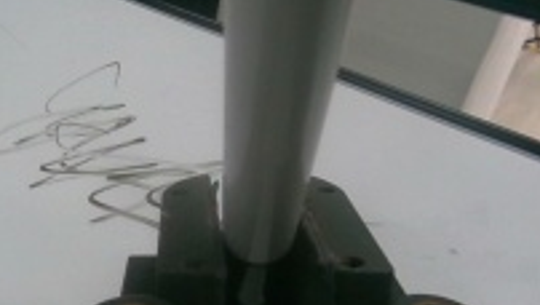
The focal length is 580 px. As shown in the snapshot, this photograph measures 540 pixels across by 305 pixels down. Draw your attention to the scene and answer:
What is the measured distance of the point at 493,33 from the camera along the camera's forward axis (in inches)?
57.14

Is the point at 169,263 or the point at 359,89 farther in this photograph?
the point at 359,89

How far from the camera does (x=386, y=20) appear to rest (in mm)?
1543

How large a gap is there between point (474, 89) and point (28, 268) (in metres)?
1.552

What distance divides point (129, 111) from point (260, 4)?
0.103 m

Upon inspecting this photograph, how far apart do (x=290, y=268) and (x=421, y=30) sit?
1507 millimetres

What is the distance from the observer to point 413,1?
150.5 cm

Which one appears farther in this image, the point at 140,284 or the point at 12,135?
the point at 12,135

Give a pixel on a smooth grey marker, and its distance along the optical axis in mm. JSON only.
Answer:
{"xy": [282, 73], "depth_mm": 62}

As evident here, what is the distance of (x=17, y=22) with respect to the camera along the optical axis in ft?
0.592

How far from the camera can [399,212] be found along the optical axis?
0.127 meters

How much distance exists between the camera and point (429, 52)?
1.528m

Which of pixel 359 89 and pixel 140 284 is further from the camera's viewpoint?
pixel 359 89

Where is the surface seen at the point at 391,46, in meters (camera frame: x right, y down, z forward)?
(0.304, -0.267, 1.560)

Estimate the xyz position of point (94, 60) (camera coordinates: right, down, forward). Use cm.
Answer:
(-5.1, -2.7, 16.5)

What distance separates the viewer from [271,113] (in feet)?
0.217

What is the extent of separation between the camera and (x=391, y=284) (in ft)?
0.251
